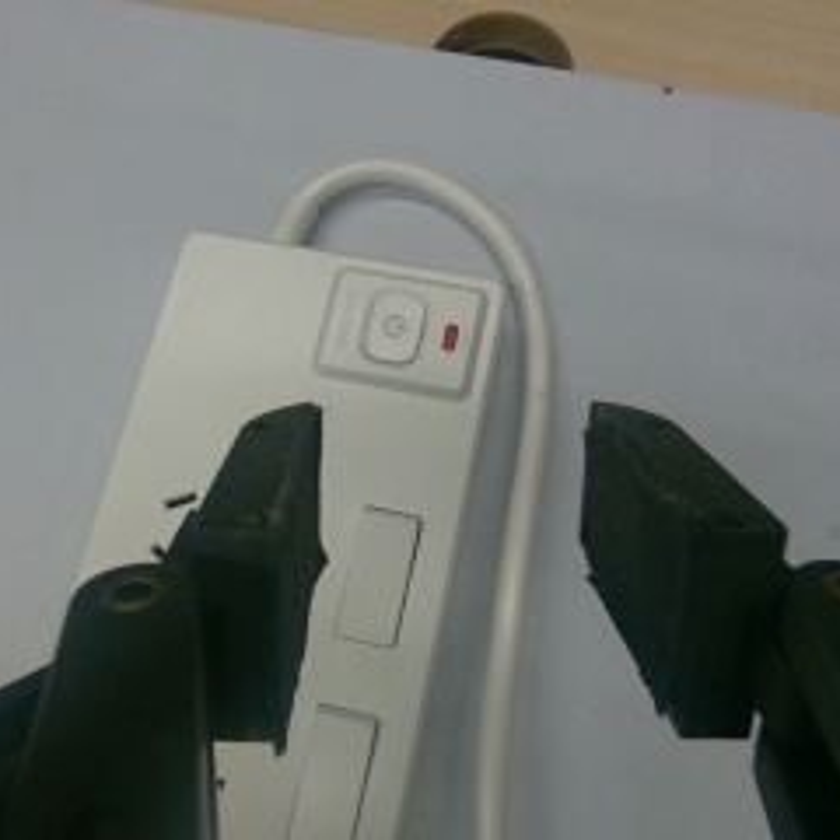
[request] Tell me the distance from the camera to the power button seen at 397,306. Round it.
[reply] 0.18 metres
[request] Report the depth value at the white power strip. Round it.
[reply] 0.18 metres
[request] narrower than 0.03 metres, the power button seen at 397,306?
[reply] yep
